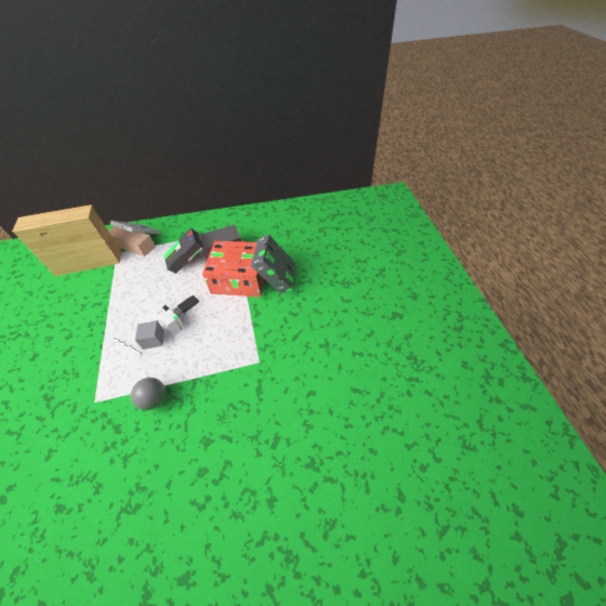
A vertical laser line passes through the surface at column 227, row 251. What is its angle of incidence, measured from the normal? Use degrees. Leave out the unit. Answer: 0
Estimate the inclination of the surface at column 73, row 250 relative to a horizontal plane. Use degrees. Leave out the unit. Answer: 90
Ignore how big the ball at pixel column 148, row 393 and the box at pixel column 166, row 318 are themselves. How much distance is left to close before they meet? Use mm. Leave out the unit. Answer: 81
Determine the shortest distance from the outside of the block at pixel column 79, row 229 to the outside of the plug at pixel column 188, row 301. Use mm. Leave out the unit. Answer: 175
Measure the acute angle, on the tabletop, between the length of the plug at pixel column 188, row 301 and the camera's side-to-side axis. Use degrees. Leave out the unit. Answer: 47
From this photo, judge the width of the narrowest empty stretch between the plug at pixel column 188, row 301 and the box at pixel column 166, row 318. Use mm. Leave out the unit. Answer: 6
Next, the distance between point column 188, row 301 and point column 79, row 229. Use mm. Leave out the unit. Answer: 219
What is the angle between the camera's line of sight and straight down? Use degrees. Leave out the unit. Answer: 38
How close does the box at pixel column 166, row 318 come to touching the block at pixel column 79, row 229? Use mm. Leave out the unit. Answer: 167
